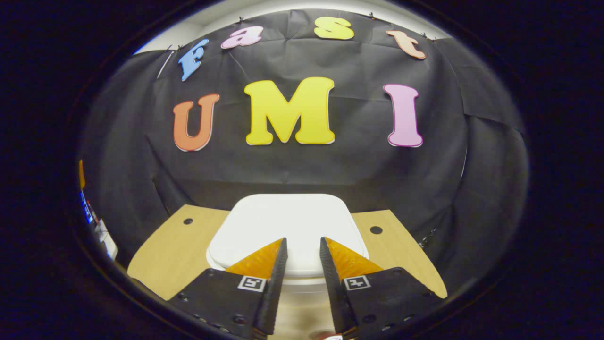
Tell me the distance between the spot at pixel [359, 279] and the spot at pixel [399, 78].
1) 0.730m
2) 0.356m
1) 0.730m
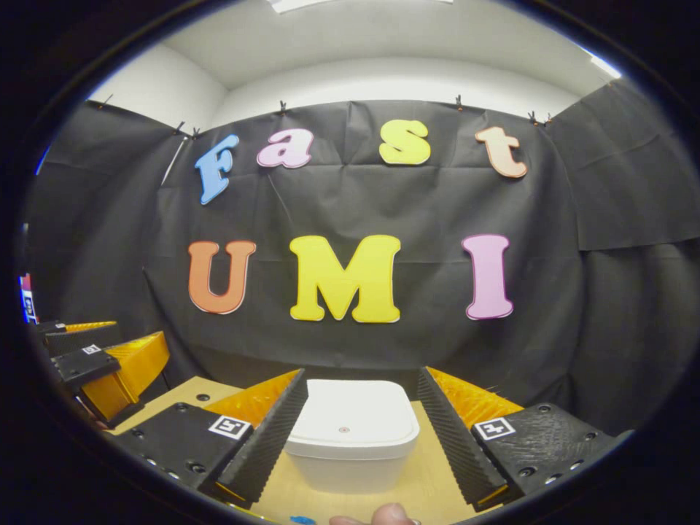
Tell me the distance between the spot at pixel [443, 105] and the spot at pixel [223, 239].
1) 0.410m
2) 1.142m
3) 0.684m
2) 1.142m
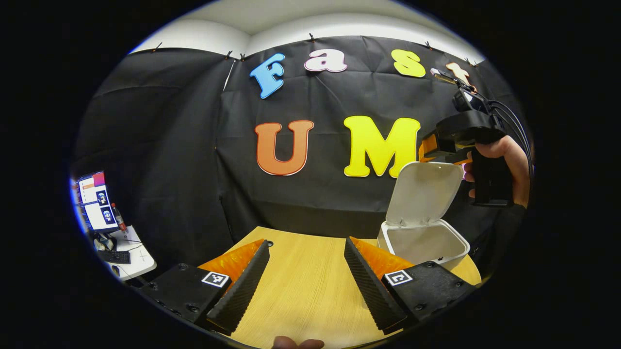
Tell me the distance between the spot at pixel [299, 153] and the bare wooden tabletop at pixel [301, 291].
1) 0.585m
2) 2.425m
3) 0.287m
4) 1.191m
1) 0.585m
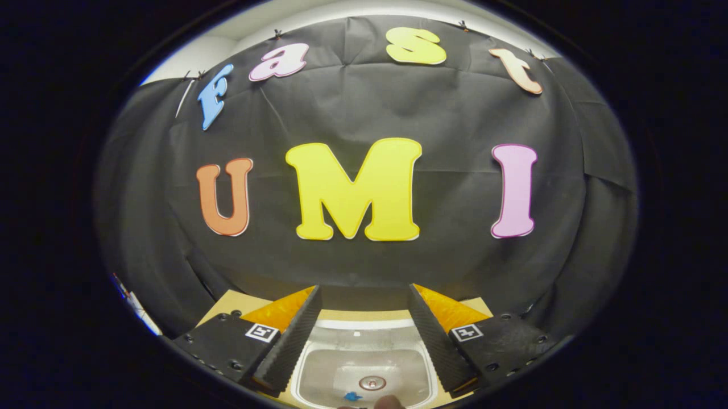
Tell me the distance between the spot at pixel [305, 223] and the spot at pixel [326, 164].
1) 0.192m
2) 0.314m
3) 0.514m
1) 0.192m
